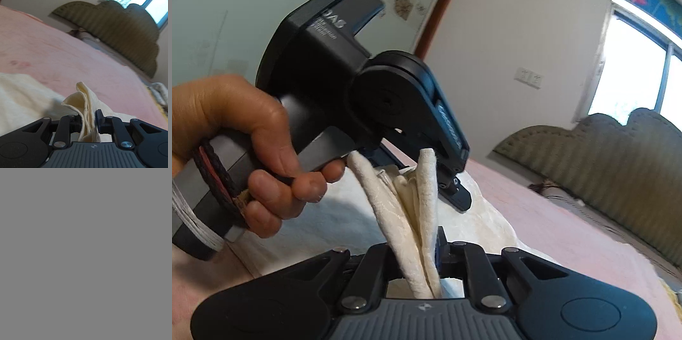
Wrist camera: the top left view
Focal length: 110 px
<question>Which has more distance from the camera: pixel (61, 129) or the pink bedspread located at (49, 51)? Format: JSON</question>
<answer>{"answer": "pink bedspread located at (49, 51)"}</answer>
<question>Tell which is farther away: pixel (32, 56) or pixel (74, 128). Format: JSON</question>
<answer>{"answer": "pixel (32, 56)"}</answer>
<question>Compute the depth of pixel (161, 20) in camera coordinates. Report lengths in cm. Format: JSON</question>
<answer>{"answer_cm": 136.6}</answer>
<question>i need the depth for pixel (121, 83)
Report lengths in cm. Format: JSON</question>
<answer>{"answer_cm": 51.9}</answer>
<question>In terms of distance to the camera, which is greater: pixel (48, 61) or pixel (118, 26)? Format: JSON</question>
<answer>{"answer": "pixel (118, 26)"}</answer>
